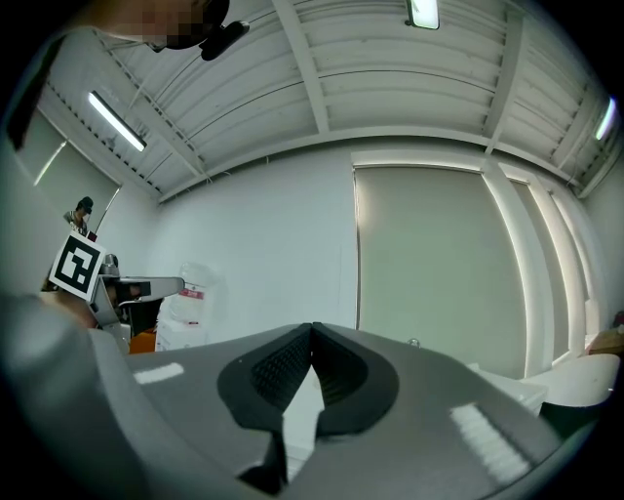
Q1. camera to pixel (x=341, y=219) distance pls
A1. approximately 997 mm

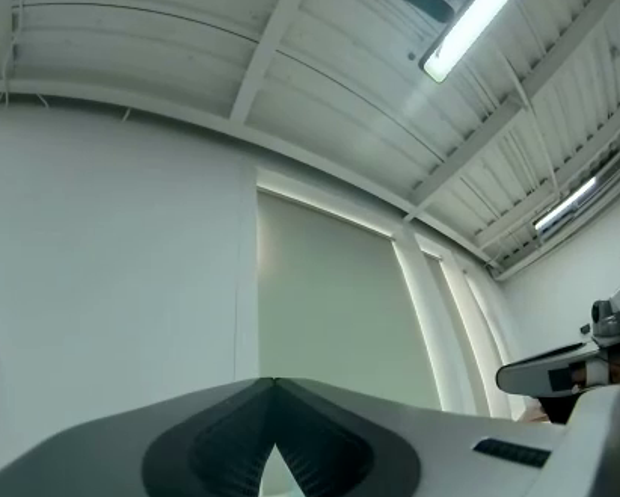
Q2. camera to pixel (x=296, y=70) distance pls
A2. approximately 1303 mm

